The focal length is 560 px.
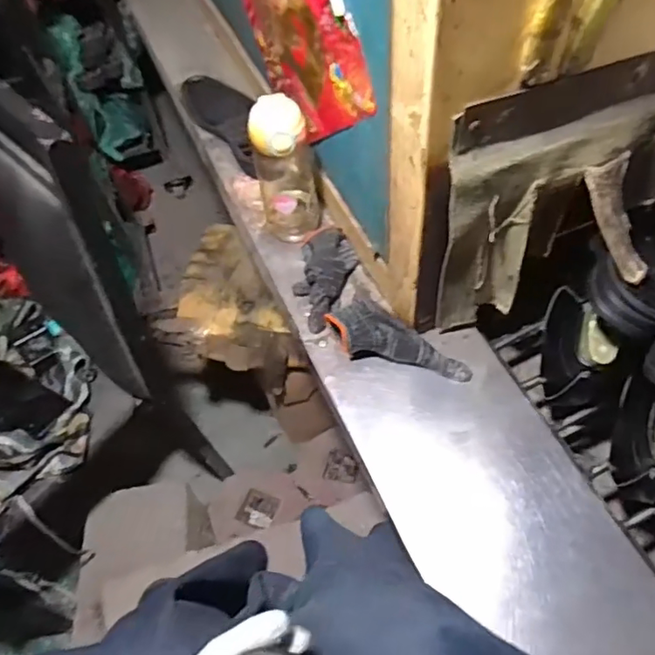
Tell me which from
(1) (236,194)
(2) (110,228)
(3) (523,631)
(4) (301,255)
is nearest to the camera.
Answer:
(3) (523,631)

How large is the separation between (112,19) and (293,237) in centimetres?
115.3

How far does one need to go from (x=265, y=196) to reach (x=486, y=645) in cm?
60.8

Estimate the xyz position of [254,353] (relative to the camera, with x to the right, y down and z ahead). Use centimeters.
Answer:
(-12.9, 5.5, 107.3)

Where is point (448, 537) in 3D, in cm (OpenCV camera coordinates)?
(13.0, 22.2, 56.1)

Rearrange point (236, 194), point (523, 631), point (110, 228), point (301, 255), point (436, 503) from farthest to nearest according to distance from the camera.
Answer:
point (110, 228) → point (236, 194) → point (301, 255) → point (436, 503) → point (523, 631)

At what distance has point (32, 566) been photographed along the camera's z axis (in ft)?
3.910

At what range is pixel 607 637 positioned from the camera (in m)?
0.488

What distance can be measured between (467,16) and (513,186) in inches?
7.17

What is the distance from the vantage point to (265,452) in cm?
138.1

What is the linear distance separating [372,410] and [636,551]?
0.315 m

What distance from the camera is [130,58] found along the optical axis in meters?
1.594

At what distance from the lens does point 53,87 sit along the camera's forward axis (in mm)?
1161

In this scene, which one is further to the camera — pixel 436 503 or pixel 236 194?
pixel 236 194

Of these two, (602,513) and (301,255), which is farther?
(301,255)

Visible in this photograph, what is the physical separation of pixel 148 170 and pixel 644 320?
160.0cm

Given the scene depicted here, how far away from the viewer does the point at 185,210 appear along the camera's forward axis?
1901 mm

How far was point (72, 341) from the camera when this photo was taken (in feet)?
3.296

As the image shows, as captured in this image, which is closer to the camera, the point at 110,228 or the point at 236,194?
the point at 236,194

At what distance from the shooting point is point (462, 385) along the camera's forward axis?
25.81 inches

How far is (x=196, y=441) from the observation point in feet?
3.758

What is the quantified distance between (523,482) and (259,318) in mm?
624

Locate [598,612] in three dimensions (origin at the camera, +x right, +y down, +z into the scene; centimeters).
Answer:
(26.5, 27.8, 50.0)
